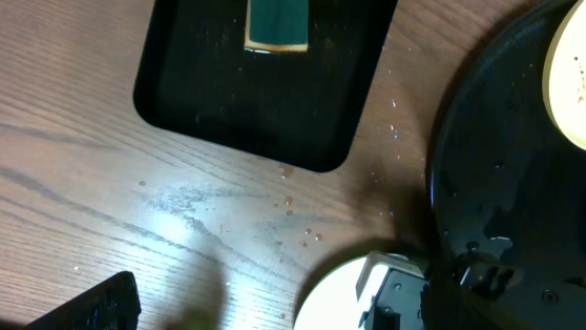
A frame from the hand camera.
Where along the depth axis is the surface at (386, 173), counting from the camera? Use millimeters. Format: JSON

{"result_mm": 350}

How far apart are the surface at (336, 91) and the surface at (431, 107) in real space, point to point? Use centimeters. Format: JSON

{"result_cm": 9.9}

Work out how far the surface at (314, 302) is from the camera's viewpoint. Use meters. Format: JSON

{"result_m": 0.356}

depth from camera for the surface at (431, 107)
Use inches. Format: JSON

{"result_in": 13.6}

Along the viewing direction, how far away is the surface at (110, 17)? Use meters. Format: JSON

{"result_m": 0.290}

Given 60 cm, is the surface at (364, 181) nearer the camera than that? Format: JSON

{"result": true}

